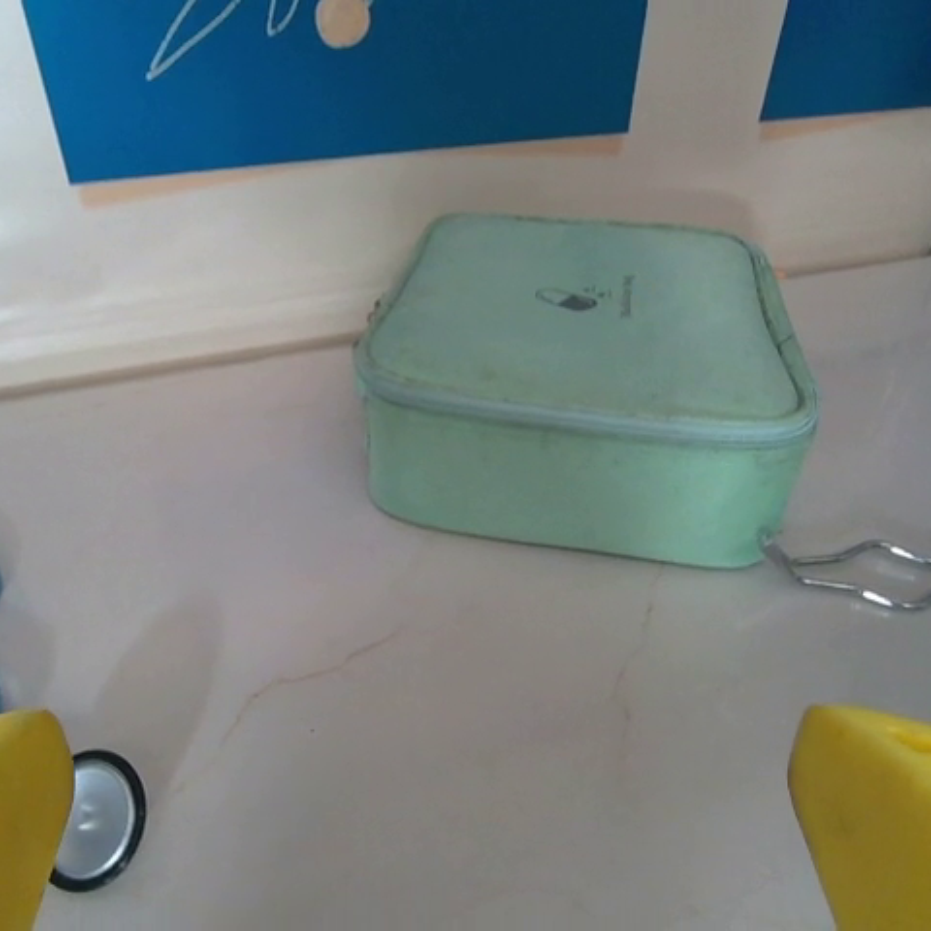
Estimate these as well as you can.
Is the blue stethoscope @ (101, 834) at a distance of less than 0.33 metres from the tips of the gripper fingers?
Yes
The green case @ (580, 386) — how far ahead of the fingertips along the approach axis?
268 millimetres
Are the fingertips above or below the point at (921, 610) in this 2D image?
Below
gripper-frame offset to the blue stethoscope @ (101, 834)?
112 millimetres to the left, 159 millimetres down, 112 millimetres forward
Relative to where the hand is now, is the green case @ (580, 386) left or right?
Right
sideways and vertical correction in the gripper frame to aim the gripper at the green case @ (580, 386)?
73 millimetres to the right, 50 millimetres down
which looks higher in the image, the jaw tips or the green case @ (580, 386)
The green case @ (580, 386)
